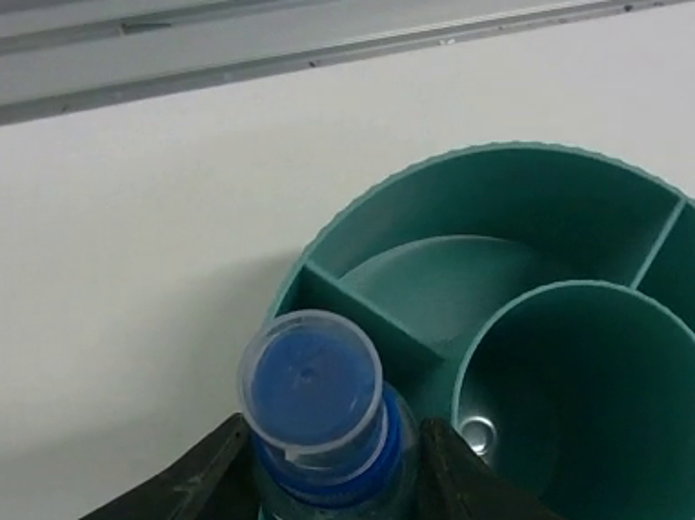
To drag a cursor across this photo from the round inner tube located at (592,384) to the bottle located at (310,384), which way would you move the mouse, left or right?
=> Left.
Which way does the round inner tube located at (592,384) travel if it's shoved inward, toward the photo's middle, right or left?
=> Left.
In a depth map from this camera where larger values mean farther, would the round inner tube located at (592,384) have a larger value than the bottle located at (310,384)?
=> Yes.
